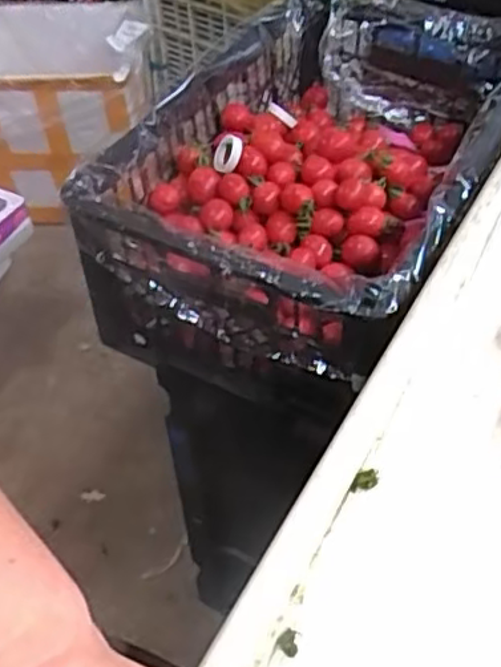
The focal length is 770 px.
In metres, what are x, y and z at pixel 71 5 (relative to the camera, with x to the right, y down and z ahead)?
(-0.395, -0.721, 1.657)

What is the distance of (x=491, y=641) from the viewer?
1.220 feet

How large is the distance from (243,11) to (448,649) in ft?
4.441

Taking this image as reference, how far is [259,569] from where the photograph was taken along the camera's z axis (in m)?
0.377

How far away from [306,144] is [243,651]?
0.528 m

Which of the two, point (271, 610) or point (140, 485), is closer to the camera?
point (271, 610)

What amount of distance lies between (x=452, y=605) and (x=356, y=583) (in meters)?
0.047

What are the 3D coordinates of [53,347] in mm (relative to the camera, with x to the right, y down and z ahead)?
(-373, 25, 1470)

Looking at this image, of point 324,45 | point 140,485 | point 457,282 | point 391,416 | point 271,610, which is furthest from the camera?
point 140,485

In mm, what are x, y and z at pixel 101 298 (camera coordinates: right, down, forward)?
(-136, -33, 708)

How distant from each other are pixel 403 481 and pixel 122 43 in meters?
1.361

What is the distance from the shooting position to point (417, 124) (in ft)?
2.912

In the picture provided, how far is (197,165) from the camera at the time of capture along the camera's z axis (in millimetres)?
717

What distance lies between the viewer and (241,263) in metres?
0.548

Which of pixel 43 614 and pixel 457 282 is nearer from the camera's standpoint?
pixel 43 614

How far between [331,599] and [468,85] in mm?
643

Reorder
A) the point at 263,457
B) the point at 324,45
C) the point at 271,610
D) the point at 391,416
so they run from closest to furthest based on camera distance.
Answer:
the point at 271,610 < the point at 391,416 < the point at 263,457 < the point at 324,45

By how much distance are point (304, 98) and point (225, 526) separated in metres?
0.528

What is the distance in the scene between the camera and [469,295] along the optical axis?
52.0 centimetres

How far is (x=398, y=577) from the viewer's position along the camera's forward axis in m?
0.399

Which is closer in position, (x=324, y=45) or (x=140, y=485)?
(x=324, y=45)

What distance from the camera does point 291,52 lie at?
87.9 centimetres

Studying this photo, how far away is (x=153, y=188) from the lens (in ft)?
2.317
